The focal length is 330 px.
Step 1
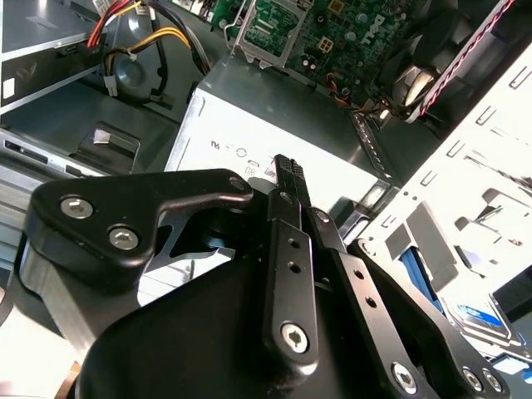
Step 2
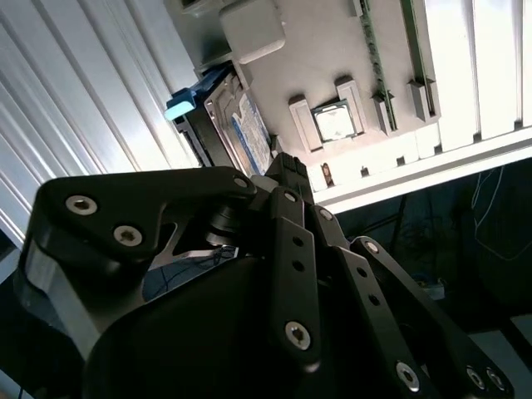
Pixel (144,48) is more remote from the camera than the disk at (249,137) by 5.7 cm.
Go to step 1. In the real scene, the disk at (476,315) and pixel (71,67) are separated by 44.8 cm, point to point.
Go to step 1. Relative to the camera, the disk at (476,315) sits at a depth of 33.6 cm.
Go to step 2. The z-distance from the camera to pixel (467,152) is 35.0 cm.
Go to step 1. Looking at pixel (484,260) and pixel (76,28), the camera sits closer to pixel (76,28).
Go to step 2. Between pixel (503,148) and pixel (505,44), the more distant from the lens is pixel (503,148).
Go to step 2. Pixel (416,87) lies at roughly 29.8 cm from the camera.
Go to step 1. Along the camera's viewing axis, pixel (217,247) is 11.1 cm out.
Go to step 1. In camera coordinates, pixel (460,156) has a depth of 18.7 cm.
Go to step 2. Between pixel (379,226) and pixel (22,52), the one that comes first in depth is pixel (22,52).
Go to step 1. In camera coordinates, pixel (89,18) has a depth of 29.7 cm.
